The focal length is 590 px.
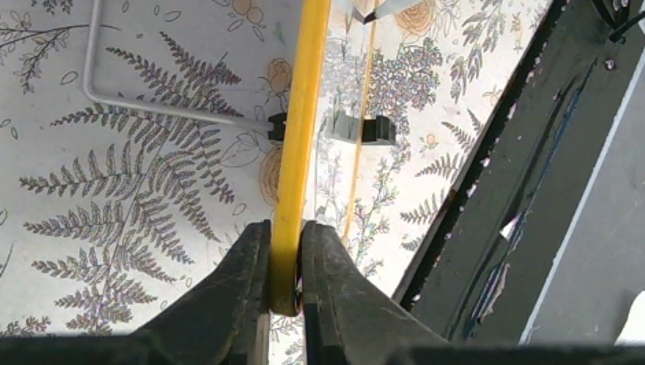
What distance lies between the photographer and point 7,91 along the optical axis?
247mm

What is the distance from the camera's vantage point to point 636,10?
538 millimetres

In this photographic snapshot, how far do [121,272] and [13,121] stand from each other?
0.086 meters

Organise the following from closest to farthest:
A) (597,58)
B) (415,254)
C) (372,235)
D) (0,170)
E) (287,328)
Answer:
(0,170)
(287,328)
(372,235)
(415,254)
(597,58)

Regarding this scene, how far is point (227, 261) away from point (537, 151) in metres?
0.409

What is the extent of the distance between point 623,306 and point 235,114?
0.449m

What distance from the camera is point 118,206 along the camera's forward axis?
27.9cm

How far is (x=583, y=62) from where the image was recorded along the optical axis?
50.8cm

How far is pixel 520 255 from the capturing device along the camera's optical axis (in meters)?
0.470

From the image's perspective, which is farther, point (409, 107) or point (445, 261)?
point (445, 261)

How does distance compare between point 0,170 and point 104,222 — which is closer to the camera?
point 0,170

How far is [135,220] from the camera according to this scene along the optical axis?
0.932 feet

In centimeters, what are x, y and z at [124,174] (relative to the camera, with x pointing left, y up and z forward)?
(9.5, 0.4, 27.9)

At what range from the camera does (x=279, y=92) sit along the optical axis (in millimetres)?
329

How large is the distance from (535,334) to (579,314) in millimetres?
66

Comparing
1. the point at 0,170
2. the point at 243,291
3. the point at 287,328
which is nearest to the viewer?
the point at 243,291

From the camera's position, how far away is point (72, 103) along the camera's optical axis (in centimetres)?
26.3

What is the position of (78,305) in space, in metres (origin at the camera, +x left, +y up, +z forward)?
(0.113, -0.057, 0.271)

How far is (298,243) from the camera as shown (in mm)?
129

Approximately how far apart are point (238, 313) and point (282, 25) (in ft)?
0.856

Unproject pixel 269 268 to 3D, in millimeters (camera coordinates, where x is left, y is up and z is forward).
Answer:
(11, -18, 124)

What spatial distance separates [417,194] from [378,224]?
4.0 cm

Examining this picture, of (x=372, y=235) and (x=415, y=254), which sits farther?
(x=415, y=254)
